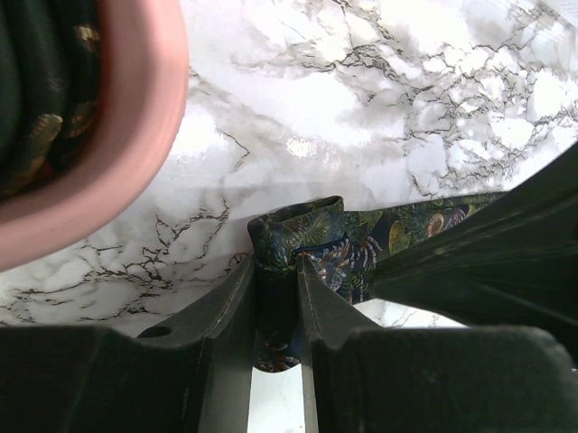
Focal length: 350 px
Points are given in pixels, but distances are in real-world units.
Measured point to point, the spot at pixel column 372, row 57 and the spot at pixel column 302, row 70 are 5 cm apart.
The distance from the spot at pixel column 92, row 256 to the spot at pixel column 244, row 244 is 6 cm.
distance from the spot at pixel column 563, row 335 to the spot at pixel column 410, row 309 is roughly 12 cm
